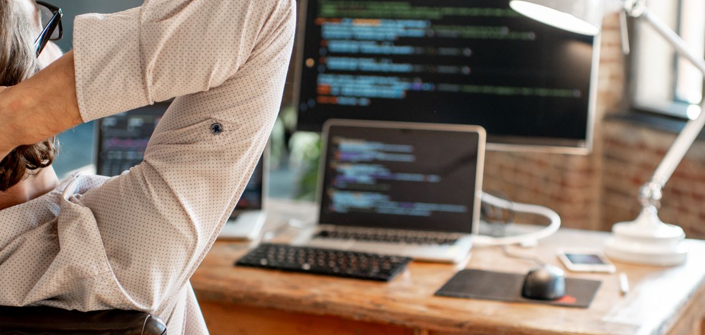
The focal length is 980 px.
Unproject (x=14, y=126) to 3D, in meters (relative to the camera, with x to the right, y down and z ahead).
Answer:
(-0.34, -0.04, 1.01)

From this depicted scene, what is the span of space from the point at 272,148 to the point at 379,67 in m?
4.75

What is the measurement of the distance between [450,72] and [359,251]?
0.51 metres

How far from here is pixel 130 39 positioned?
1028 millimetres

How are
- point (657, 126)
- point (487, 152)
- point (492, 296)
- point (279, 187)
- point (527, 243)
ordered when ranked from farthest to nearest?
point (279, 187)
point (487, 152)
point (657, 126)
point (527, 243)
point (492, 296)

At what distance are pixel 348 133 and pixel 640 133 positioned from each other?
281 cm

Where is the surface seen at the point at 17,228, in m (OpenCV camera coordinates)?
(-0.37, 0.07, 1.09)

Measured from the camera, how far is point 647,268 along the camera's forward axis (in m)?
1.87

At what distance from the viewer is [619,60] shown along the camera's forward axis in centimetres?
483

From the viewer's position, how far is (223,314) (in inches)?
70.5

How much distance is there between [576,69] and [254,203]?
2.54 feet

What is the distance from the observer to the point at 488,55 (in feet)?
7.18

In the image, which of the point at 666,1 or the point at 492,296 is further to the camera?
the point at 666,1

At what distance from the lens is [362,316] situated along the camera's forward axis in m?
1.62

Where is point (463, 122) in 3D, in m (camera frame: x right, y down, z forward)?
(0.25, -0.10, 2.22)

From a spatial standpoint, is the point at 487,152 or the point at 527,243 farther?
the point at 487,152

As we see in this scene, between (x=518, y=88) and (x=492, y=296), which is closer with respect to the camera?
(x=492, y=296)

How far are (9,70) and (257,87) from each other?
26 cm

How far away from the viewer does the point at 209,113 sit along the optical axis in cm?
107

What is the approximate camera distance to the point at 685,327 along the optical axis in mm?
1849

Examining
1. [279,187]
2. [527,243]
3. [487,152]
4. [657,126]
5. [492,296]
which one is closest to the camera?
[492,296]

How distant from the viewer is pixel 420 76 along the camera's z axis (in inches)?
87.2

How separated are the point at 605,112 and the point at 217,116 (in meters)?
4.03
